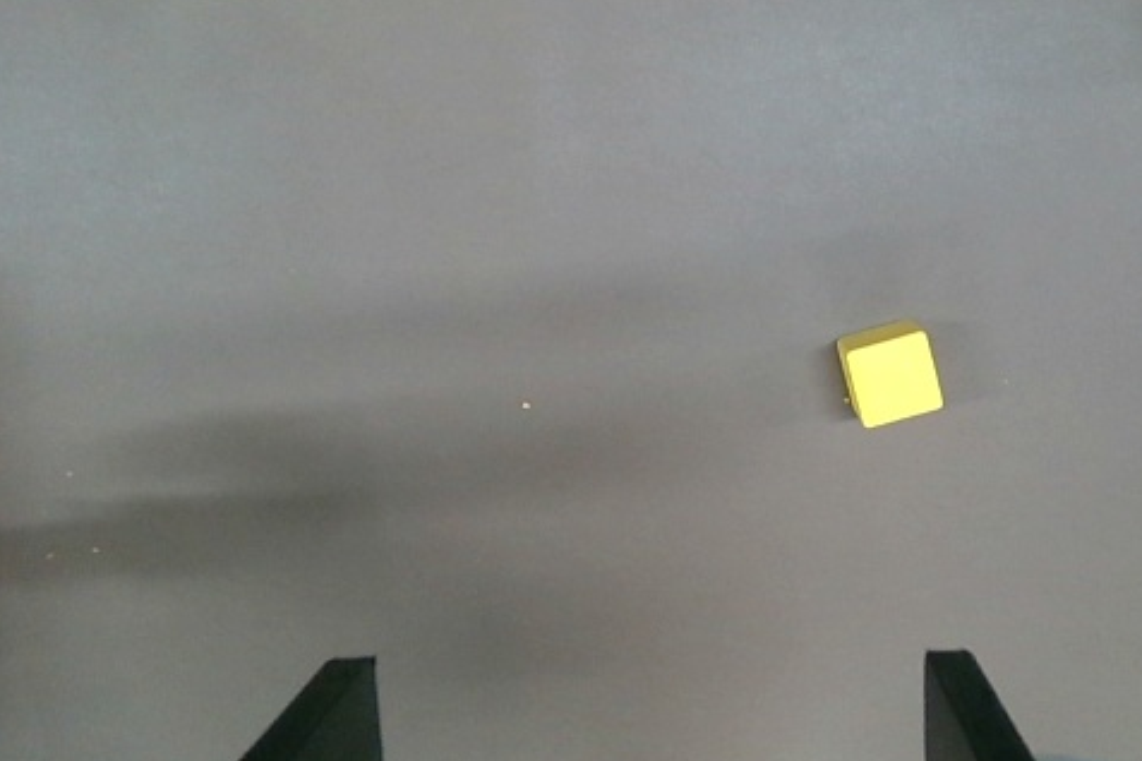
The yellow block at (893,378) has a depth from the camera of 21.8 inches.
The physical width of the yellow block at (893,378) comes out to 2.2 inches.
